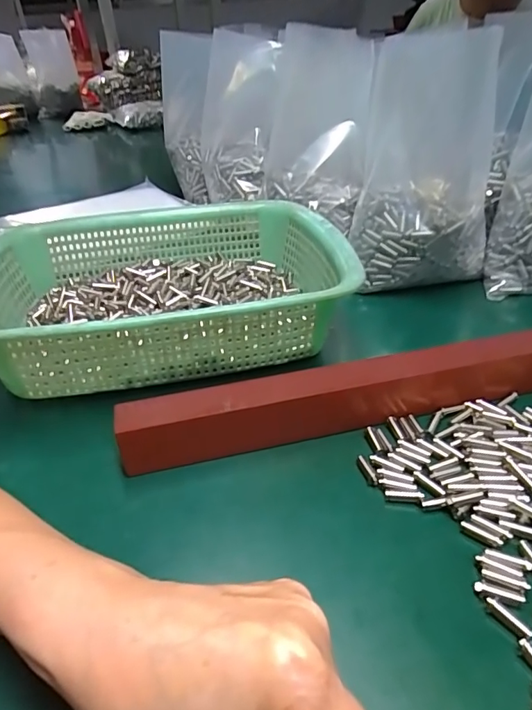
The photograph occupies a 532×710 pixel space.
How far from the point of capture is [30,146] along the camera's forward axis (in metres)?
1.158

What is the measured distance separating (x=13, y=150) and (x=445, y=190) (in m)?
1.142

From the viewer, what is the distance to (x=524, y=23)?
1.465 feet

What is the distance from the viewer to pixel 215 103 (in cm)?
65.7

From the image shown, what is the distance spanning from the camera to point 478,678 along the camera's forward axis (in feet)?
0.656

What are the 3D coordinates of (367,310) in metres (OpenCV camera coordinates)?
(0.105, -0.046, 0.500)

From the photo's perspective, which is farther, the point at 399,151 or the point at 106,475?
the point at 399,151

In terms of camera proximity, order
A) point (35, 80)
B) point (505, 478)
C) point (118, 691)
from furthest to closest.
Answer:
point (35, 80)
point (505, 478)
point (118, 691)

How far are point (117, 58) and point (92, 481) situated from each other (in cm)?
134.1

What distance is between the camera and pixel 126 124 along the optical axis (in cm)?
121.2

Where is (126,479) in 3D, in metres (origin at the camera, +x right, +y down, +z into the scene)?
(-0.085, 0.076, 0.294)

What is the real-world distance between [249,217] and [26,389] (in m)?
0.277

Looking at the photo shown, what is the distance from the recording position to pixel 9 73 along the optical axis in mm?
1272

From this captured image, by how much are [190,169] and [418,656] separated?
0.665 meters

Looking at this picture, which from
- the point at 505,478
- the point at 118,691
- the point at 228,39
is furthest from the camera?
the point at 228,39

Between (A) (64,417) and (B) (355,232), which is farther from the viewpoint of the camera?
(B) (355,232)

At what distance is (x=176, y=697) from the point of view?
5.57 inches

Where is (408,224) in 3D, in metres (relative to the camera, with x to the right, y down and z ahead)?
(0.130, -0.120, 0.443)

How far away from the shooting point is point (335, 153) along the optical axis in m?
0.505

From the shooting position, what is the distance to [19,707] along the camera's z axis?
0.194m

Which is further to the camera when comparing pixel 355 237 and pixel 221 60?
pixel 221 60

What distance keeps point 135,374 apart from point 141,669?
0.717 ft

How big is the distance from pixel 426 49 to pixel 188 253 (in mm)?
277
